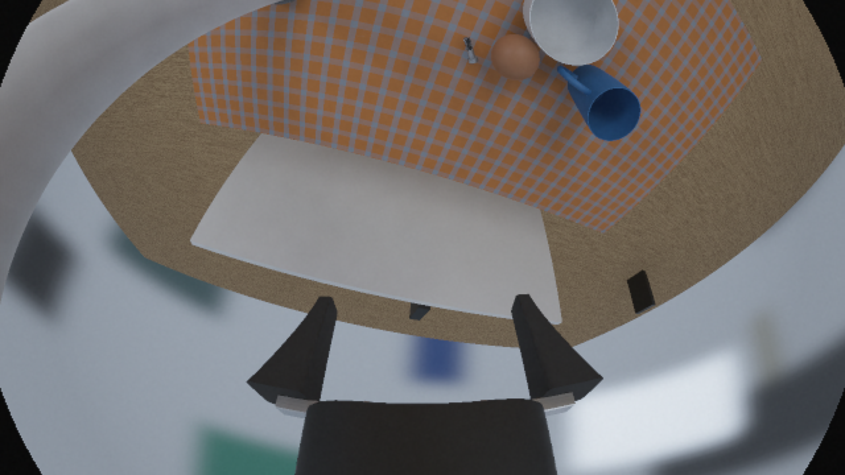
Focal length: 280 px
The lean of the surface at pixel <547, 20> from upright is 90°.
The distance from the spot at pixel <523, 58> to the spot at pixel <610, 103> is 18 centimetres.
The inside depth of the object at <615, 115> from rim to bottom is 10 centimetres.
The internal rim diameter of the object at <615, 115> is 8 centimetres.
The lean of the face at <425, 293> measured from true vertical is 1°.
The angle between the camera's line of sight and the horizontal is 36°.
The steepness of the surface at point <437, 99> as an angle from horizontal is 0°.
